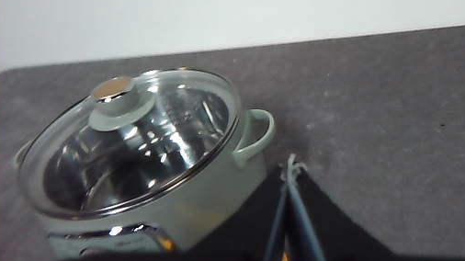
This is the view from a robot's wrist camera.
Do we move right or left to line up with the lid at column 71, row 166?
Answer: Looks like left.
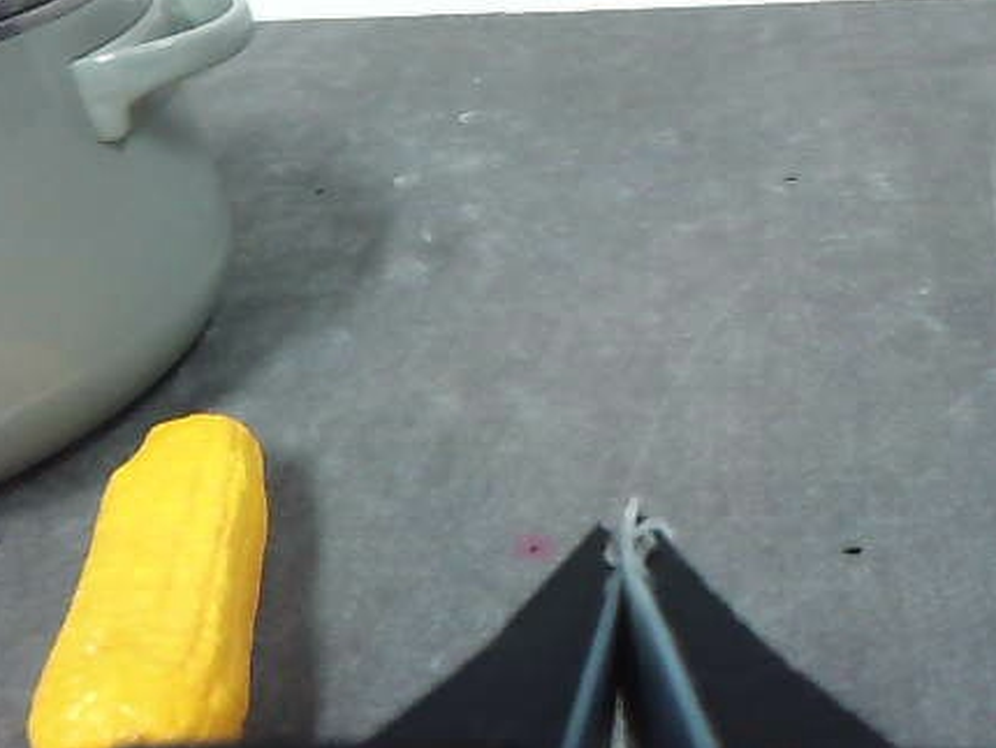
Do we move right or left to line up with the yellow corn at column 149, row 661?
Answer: Looks like left.
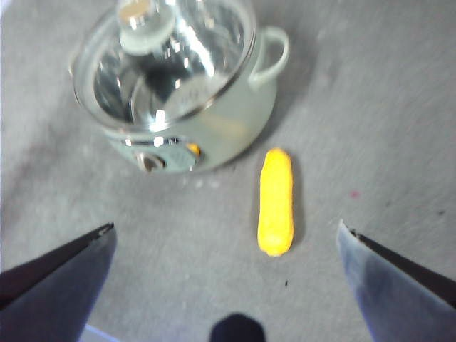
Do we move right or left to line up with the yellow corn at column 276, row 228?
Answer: Looks like right.
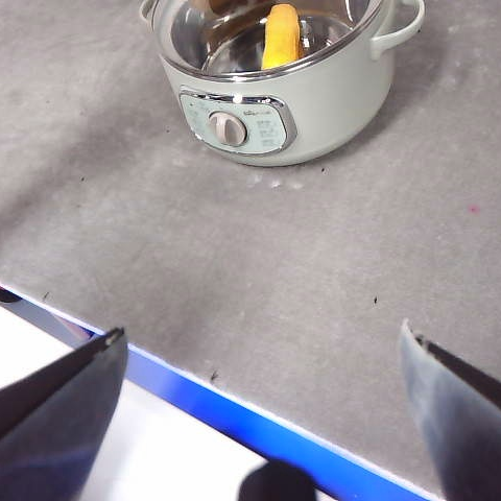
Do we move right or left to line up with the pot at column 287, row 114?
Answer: Looks like right.
